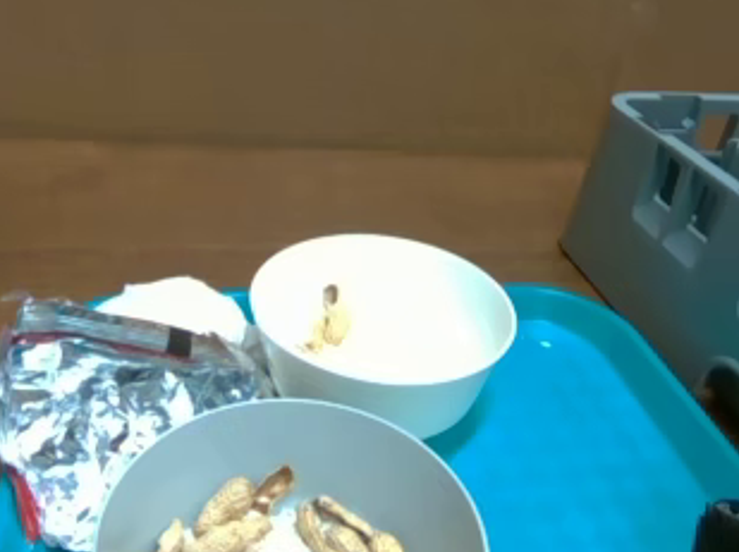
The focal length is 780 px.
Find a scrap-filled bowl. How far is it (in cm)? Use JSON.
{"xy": [362, 464], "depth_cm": 28.4}
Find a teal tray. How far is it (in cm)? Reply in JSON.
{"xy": [591, 457], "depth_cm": 34.4}
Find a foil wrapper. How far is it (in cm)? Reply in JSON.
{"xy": [96, 381], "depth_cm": 29.0}
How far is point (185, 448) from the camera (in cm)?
27.2
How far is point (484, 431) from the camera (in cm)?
35.1
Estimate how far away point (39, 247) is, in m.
0.461
